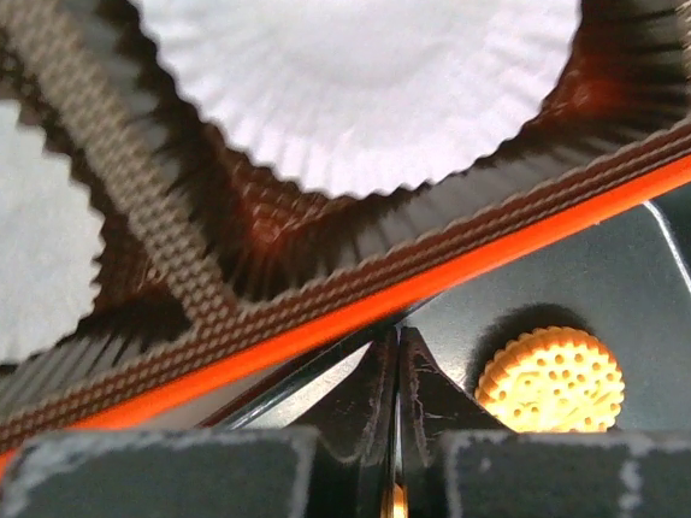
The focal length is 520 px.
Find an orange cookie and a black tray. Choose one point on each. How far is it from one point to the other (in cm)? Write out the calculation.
Orange cookie: pixel (551, 382), depth: about 15.7 cm
Black tray: pixel (665, 280), depth: about 16.3 cm
Difference across the image: about 4.9 cm
Depth difference = 16.3 - 15.7 = 0.6 cm
Straight-line distance = sqrt(difference across the image^2 + depth difference^2) = sqrt(4.9^2 + 0.6^2) = 4.9 cm
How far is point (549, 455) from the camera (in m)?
0.033
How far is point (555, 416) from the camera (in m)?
0.163
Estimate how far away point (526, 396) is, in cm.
15.8
